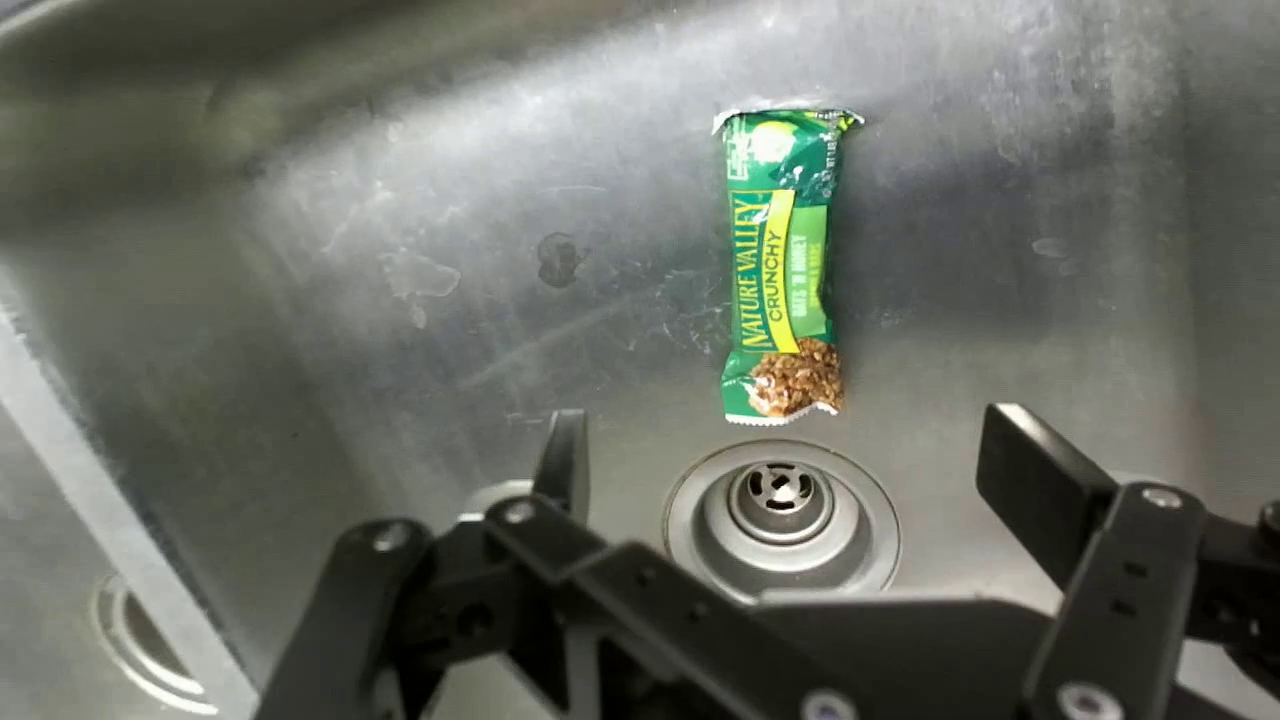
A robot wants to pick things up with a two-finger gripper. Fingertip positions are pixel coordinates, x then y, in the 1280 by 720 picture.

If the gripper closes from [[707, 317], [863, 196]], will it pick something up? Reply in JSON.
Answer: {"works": true}

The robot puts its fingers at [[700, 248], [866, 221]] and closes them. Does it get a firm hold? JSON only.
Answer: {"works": true}

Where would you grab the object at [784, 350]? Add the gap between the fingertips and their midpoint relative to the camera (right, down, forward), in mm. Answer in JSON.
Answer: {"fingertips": [[707, 275], [854, 273]], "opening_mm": 59, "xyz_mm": [54, -31, 296]}

